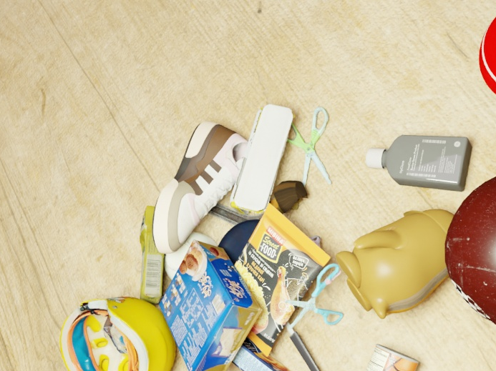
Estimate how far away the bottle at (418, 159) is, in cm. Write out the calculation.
Opposite edges: (366, 154), (468, 165)
Physical size ≈ 17.7 cm
Size in pixels = √((468 - 366)² + (165 - 154)²) = 103 px
Focal length ≈ 660 px
Depth = focal length × physical size / size in pixels = 660 × 17.7 / 103 = 113.4 cm
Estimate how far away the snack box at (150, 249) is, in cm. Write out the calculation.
Opposite edges: (151, 205), (152, 303)
Physical size ≈ 19.1 cm
Size in pixels = √((152 - 151)² + (303 - 205)²) = 98 px
Depth = focal length × physical size / size in pixels = 660 × 19.1 / 98 = 128.6 cm
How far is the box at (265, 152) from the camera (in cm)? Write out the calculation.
Opposite edges: (279, 105), (245, 212)
Physical size ≈ 21.3 cm
Size in pixels = √((279 - 245)² + (212 - 105)²) = 112 px
Depth = focal length × physical size / size in pixels = 660 × 21.3 / 112 = 125.5 cm
